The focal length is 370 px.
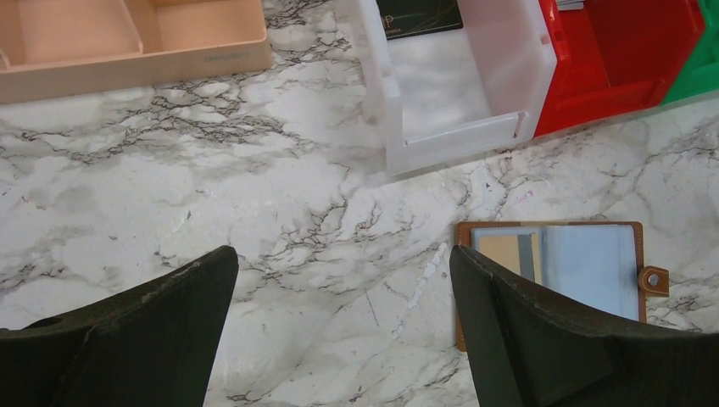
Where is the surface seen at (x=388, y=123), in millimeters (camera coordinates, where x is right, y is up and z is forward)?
(16, 54, 237)

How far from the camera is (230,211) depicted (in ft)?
0.920

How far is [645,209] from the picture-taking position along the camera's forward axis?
0.329 m

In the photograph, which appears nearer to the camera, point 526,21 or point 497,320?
point 497,320

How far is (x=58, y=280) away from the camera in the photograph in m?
0.260

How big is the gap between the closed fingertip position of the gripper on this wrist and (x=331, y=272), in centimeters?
14.2

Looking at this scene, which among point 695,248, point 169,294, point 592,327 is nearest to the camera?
point 592,327

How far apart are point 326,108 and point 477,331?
0.743ft

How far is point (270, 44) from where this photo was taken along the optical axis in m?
0.297

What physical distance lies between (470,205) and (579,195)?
0.337ft

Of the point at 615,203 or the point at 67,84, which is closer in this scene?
the point at 67,84

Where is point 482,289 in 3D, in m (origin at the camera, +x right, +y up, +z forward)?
(0.037, -0.025, 0.113)

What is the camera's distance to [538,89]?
0.254m

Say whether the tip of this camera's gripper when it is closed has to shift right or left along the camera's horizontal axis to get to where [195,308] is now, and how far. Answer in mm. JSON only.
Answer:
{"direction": "left", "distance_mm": 43}

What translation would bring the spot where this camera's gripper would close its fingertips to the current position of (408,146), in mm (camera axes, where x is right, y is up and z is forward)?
(39, 62, 109)

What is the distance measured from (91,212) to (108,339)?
0.247m

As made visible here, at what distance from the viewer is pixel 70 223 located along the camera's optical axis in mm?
265

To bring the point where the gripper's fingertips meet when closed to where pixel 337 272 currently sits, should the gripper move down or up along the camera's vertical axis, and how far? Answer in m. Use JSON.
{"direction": "down", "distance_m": 0.032}

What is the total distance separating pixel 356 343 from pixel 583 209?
0.748ft

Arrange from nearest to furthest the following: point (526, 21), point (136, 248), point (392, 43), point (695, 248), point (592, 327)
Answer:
point (592, 327), point (526, 21), point (136, 248), point (392, 43), point (695, 248)

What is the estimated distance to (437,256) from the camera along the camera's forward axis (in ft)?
0.982

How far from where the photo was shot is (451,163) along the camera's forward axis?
0.308 meters

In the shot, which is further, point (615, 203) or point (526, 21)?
point (615, 203)

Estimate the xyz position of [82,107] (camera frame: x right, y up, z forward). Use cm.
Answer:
(-21.1, 7.6, 27.3)

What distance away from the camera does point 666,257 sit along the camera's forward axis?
0.327 metres

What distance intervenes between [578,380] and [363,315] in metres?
0.232
